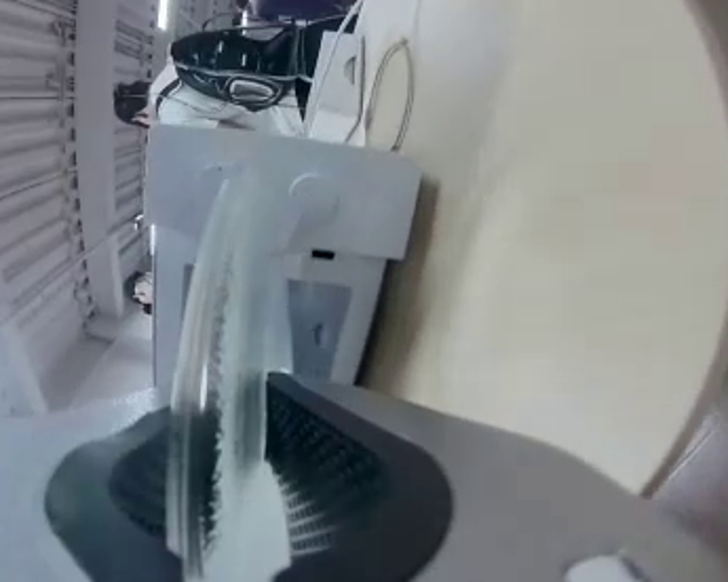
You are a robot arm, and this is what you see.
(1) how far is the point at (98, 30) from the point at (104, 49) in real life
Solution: ~19.0 centimetres
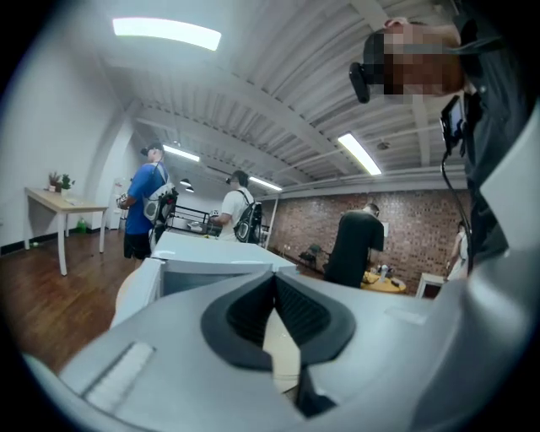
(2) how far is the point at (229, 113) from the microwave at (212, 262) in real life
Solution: ~265.6 centimetres
